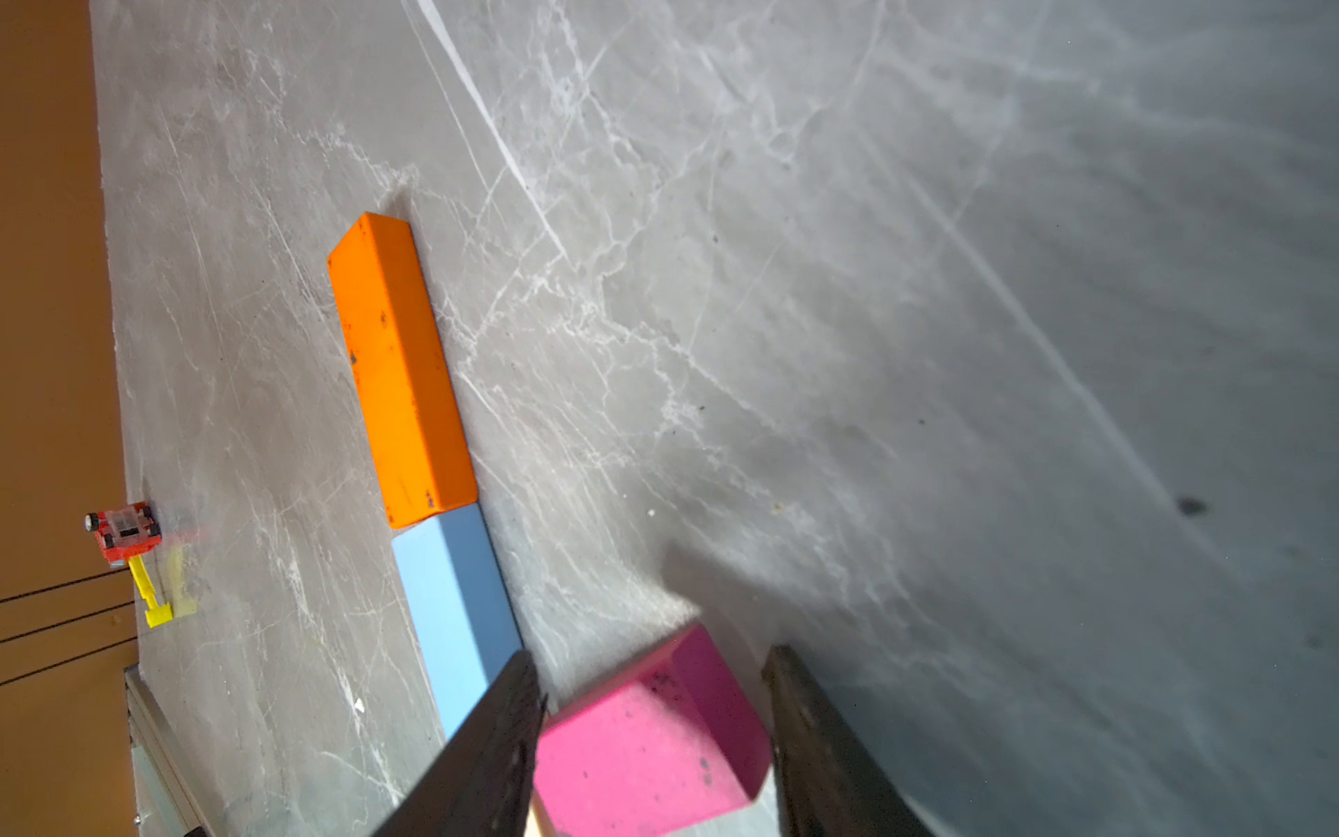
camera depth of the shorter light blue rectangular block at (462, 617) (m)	0.132
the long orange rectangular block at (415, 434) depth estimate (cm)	13.8
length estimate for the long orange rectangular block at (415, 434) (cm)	8.8
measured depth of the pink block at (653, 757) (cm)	9.8
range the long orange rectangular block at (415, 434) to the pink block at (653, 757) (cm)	10.1
